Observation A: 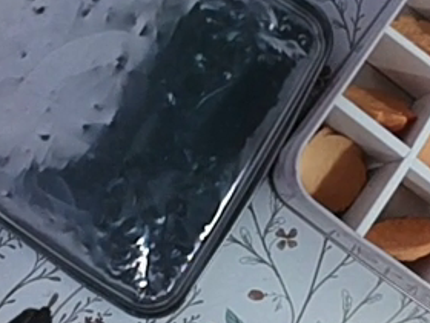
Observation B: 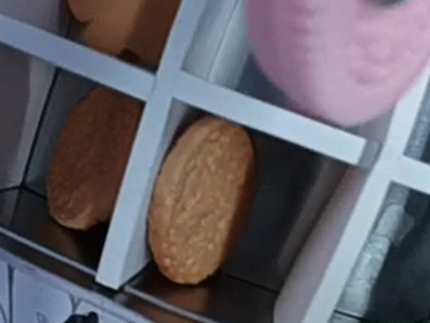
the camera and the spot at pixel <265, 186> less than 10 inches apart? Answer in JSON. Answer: {"estimate": true}
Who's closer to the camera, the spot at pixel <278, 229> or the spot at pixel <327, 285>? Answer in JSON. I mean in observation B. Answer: {"estimate": "spot at pixel <327, 285>"}
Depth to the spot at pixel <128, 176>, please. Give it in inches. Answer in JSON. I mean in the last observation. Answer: {"estimate_in": 4.1}
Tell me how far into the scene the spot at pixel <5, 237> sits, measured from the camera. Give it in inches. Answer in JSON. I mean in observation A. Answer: {"estimate_in": 10.1}
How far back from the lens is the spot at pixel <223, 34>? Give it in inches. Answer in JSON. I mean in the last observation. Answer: {"estimate_in": 4.4}
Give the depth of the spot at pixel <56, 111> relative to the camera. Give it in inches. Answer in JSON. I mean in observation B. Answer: {"estimate_in": 6.0}
